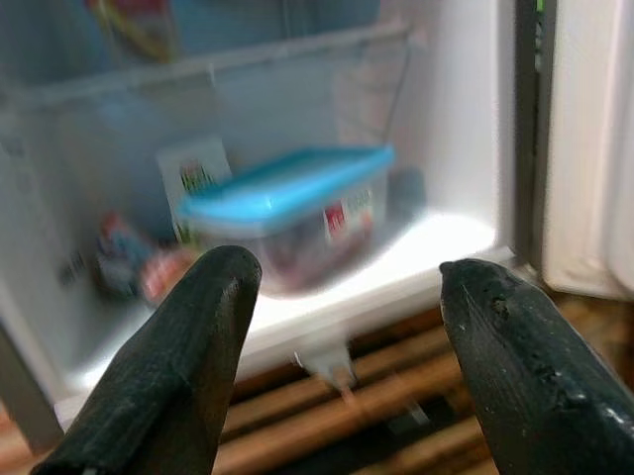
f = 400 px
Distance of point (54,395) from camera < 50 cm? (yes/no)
Yes.
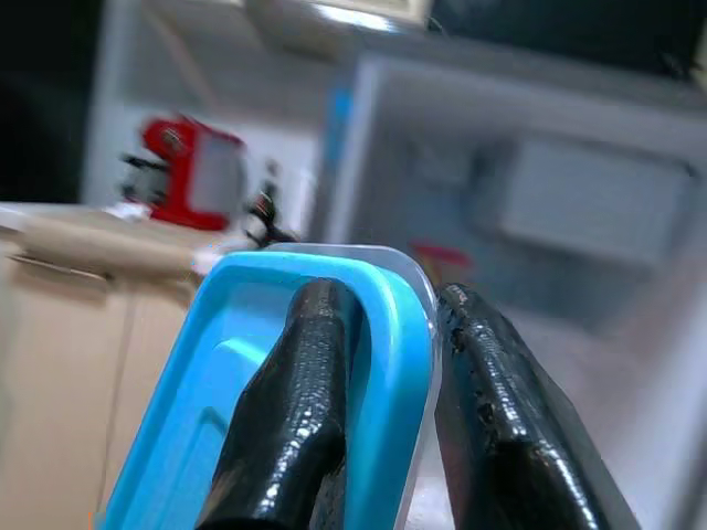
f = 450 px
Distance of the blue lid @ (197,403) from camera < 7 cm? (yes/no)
No.
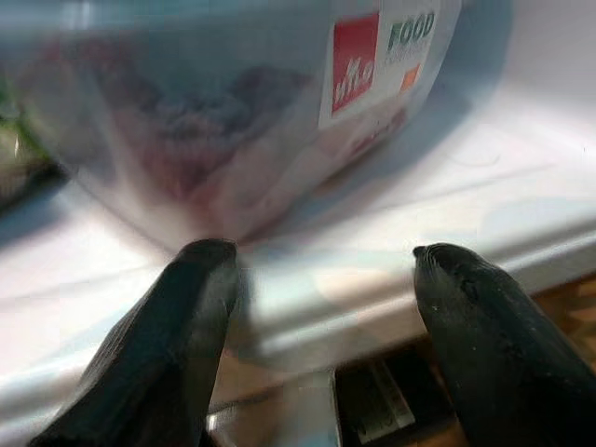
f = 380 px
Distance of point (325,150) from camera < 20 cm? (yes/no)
Yes.
